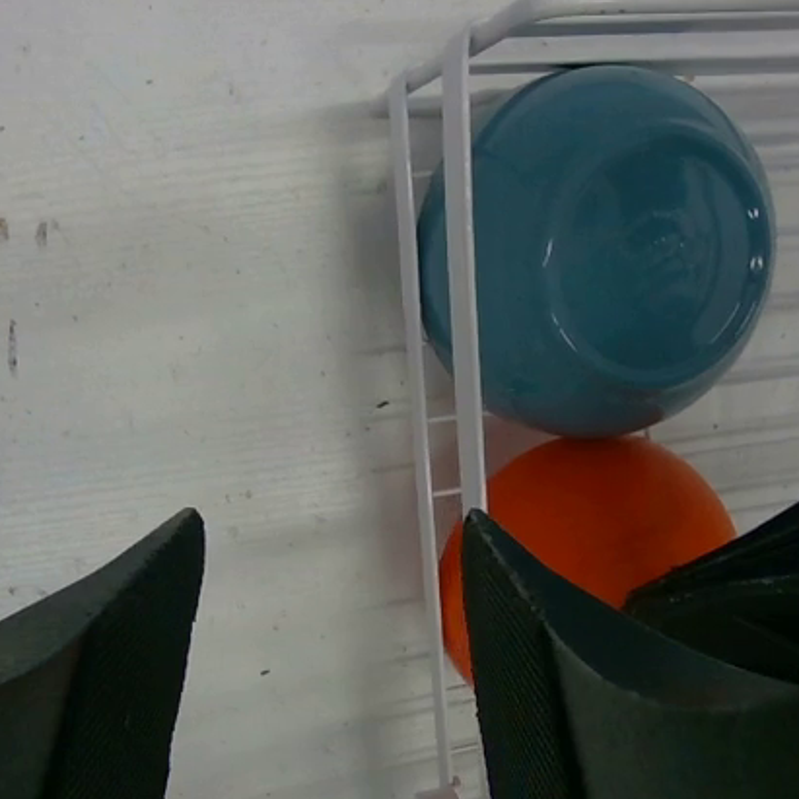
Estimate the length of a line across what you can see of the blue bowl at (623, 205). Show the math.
Actual span: about 10.5 cm
Edge pixels: (616, 67), (633, 430)
Span in pixels = sqrt((633 - 616)^2 + (430 - 67)^2) = 363 px
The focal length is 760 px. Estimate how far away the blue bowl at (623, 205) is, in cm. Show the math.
Distance = focal length * actual span / span in pixels = 760 * 10.5 / 363 = 22.0 cm
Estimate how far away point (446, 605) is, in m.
0.27
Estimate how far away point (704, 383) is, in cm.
22.6
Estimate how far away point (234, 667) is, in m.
0.31
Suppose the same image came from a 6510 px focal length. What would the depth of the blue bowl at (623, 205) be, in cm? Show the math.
Distance = focal length * actual span / span in pixels = 6510 * 10.5 / 363 = 188.3 cm
